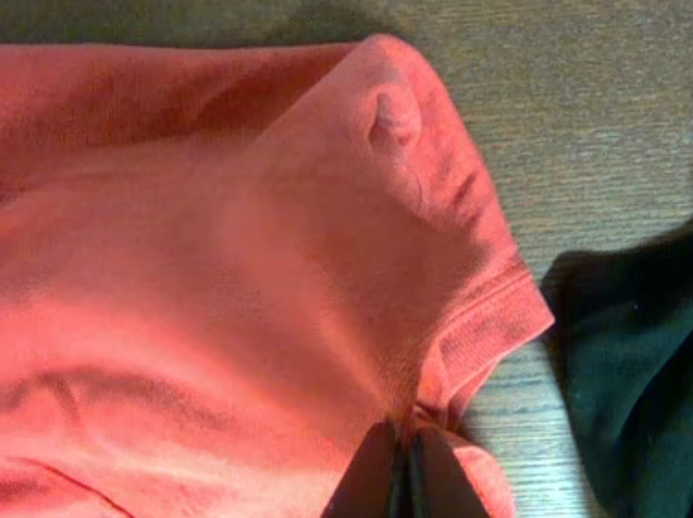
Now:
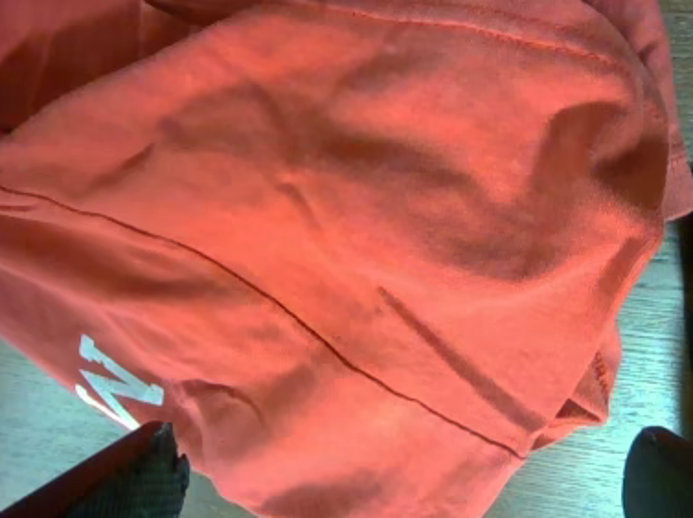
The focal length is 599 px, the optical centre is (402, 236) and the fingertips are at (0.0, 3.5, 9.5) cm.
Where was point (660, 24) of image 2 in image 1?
[478, 156]
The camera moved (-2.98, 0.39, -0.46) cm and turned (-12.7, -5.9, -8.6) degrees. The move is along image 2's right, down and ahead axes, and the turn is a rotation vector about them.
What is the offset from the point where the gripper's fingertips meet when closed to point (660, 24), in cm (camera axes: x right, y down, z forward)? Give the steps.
Same point in image 1: (478, 156)
Lens distortion: small
With the camera's turn undone = (478, 156) rotated by (12.7, 5.9, 8.6) degrees = (570, 30)
Shift in x = 570 − 660 = -90 px
Pixels from centre = 570 − 402 = 168 px
Depth = (focal length × move right − pixels from centre × move ahead) ÷ shift = (599 × (-2.98) − 168 × (-0.46)) ÷ (-90) = (-1785.02 − (-77.28)) ÷ (-90) = -1707.74 ÷ (-90) = 19.0 cm
Right of the camera = (x − centre x) × depth ÷ focal length = (660 − 402) × 19.0 ÷ 599 = 8.2 cm
Down from the camera = (y − centre y) × depth ÷ focal length = (24 − 236) × 19.0 ÷ 599 = -6.7 cm
Offset = (right, down, depth) − fingertips = (8.2, -6.7, 19.0) − (0.0, 3.5, 9.5) = (8.2, -10.2, 9.5) cm
Between the fingers? no
